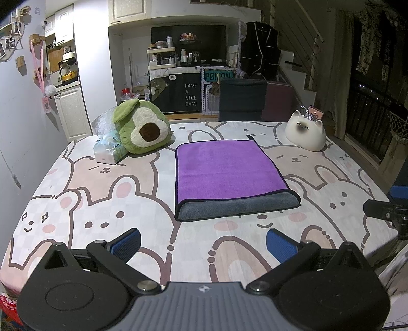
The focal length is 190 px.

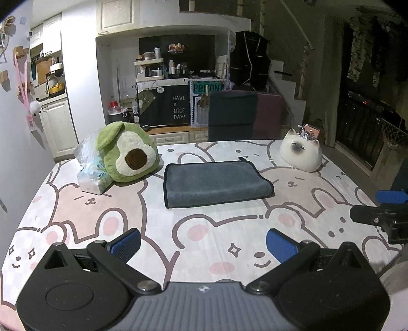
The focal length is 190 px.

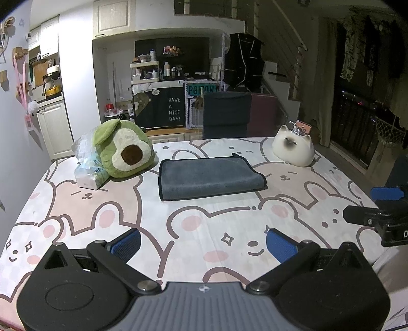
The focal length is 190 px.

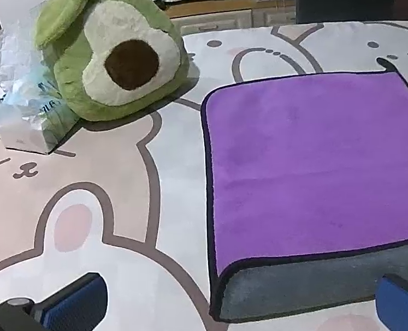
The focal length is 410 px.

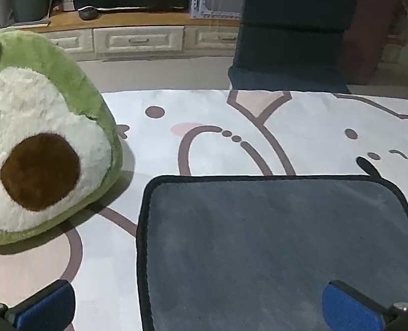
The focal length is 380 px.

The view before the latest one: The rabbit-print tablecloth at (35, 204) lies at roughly 0.431 m from the camera.
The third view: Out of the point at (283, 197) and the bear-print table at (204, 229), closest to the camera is the bear-print table at (204, 229).
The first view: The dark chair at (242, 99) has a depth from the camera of 1.311 m.
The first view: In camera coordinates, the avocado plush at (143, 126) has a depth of 0.559 m.
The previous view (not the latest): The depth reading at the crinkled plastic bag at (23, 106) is 0.458 m.
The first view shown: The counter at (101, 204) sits 0.430 m from the camera.
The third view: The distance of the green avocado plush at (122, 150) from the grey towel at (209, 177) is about 0.271 m.
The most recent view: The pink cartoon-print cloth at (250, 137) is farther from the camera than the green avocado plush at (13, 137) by 0.180 m.
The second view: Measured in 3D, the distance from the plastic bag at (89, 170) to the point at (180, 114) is 1.857 m.
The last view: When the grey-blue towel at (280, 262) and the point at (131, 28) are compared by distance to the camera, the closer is the grey-blue towel at (280, 262).
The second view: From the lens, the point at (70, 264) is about 0.066 m away.
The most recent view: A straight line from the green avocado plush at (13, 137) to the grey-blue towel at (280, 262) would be 0.247 m long.
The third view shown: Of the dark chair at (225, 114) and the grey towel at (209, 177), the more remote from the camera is the dark chair.
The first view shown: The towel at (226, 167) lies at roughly 0.533 m from the camera.
